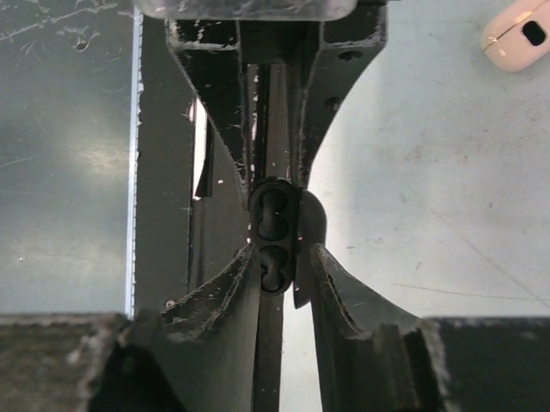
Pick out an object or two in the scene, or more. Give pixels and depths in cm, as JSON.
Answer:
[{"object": "beige case", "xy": [523, 34], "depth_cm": 26.3}]

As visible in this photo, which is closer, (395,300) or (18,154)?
(395,300)

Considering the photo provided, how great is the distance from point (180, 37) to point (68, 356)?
9.7cm

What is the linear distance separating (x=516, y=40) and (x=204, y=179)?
10.89 inches

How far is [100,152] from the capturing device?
377 mm

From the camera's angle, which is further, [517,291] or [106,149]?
[106,149]

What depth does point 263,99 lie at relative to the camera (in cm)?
34.1

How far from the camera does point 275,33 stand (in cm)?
14.4

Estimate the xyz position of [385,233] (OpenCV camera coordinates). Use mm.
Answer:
(95, 24, 315)

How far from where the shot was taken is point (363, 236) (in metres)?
0.320

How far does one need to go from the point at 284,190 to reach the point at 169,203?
0.201 metres

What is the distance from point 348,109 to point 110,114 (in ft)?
0.768

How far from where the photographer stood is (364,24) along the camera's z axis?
11.0 cm

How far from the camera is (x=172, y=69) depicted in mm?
353

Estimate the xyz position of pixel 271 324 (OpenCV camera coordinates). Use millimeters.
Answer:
(-3, 113, 350)

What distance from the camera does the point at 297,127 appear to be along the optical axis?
163 mm

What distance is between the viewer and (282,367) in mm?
342

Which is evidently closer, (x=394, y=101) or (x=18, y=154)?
(x=394, y=101)
